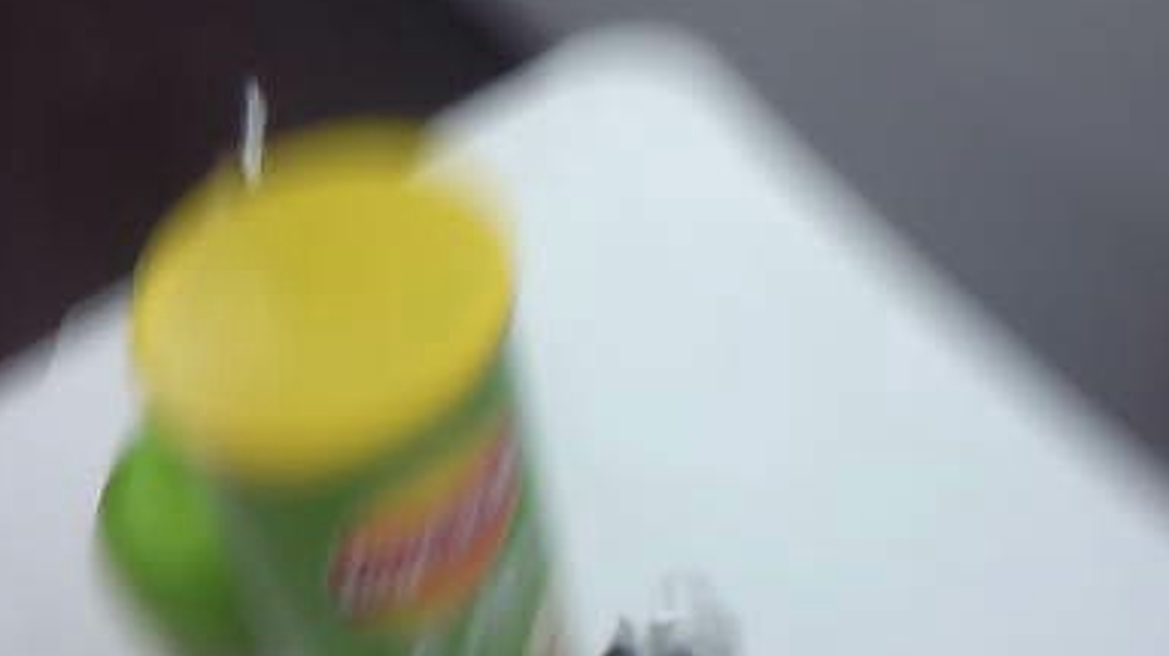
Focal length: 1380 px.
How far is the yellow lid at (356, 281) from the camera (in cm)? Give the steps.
Actual size ~ 6.9 cm
Opposite edges: (150, 396), (484, 210)
Size in pixels = sqrt((484 - 150)**2 + (396 - 210)**2) = 382 px
Distance = focal length * actual size / size in pixels = 1380 * 6.9 / 382 = 24.9 cm
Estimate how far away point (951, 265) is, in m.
1.161
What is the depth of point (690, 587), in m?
0.447
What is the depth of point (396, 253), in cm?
27.0
